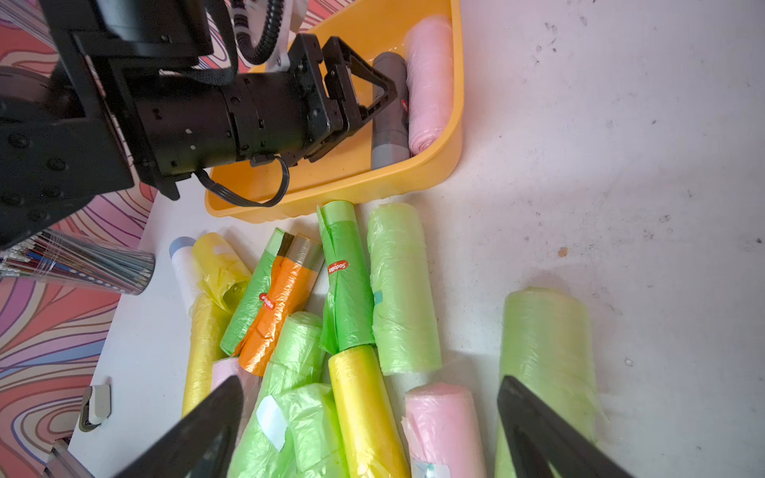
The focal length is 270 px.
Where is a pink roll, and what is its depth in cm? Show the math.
Location: (439, 422)
Edge pixels: (406, 439), (478, 427)
Size in pixels = √((478 - 406)² + (439 - 427)²) = 73 px
True size ≈ 5.0 cm
Depth = focal length × true size / size in pixels = 270 × 5.0 / 73 = 18.5 cm
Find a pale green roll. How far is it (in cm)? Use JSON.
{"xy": [546, 331], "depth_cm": 17.1}
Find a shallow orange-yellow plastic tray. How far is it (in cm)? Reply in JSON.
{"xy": [373, 24], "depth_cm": 35.3}
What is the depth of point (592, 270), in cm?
20.1
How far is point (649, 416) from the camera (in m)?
0.166
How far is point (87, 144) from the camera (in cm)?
14.1
